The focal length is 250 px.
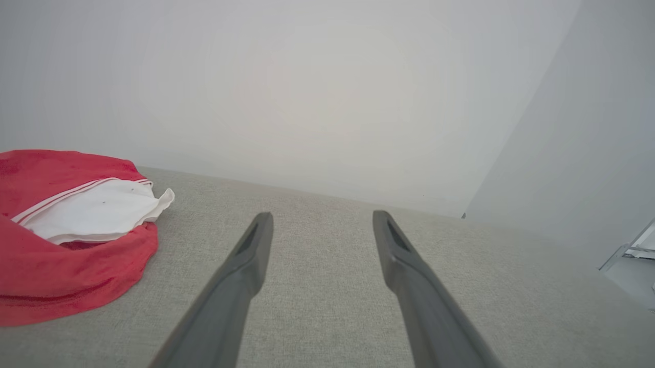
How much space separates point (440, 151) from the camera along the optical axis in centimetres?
67.8

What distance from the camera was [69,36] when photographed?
1.448 ft

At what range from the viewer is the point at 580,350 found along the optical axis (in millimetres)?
266

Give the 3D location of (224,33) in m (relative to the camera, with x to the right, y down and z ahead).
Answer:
(-0.195, -0.273, 0.477)

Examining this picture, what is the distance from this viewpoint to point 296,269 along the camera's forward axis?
0.280 metres

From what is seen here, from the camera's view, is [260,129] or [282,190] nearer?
[282,190]

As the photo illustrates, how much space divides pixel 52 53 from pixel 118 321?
563 mm

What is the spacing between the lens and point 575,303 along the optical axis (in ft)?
1.094

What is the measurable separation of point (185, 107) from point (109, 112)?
0.528 ft

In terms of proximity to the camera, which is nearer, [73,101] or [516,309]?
[516,309]

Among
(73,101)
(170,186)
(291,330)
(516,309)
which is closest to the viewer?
(291,330)

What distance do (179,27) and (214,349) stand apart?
57.3 centimetres

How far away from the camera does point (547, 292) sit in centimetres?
34.0

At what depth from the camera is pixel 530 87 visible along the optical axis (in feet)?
2.045

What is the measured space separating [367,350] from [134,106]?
0.614 m

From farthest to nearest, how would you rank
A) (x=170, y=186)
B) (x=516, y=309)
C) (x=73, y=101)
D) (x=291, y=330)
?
(x=73, y=101)
(x=170, y=186)
(x=516, y=309)
(x=291, y=330)

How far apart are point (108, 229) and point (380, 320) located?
28.4 cm

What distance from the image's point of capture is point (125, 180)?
318 millimetres

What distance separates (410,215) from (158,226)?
380 mm

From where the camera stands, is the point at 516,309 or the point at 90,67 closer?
the point at 516,309

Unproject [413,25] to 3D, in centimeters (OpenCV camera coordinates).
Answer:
(18.2, -31.3, 51.8)

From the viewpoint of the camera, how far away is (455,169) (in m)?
0.716

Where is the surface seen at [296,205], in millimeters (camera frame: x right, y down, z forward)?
(-47, 47, 398)
